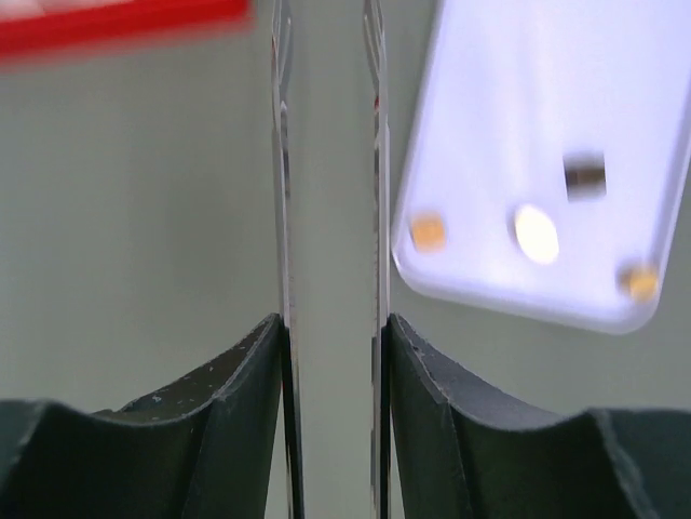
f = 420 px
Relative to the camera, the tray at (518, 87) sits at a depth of 0.36 meters.
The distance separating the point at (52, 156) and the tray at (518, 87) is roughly 0.42 meters.
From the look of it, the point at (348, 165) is 0.37 meters from the camera.
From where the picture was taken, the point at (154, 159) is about 0.37 meters away.
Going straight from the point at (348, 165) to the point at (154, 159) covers 0.17 meters.
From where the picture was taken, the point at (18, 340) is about 0.38 meters away.
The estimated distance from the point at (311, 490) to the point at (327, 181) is 0.27 meters.
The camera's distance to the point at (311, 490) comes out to 0.37 meters.
